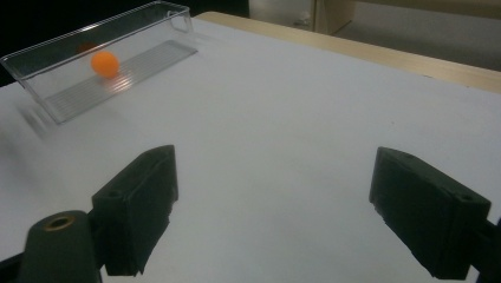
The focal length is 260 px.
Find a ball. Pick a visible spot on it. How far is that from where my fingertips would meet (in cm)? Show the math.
Where the fingertips would meet: at (270, 161), depth ≈ 11.2 cm
Ball: at (104, 65), depth ≈ 35.7 cm
Forward = object depth - fingertip depth = 35.7 - 11.2 = 24.5 cm
Right of the fingertips ≈ -21.2 cm
Down from the fingertips ≈ -11.6 cm
Straight-line distance = sqrt(forward^2 + right^2 + down^2) = sqrt(24.5^2 + (-21.2)^2 + (-11.6)^2) = 34.4 cm
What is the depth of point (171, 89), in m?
0.384
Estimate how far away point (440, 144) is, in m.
0.259
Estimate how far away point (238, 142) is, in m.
0.290
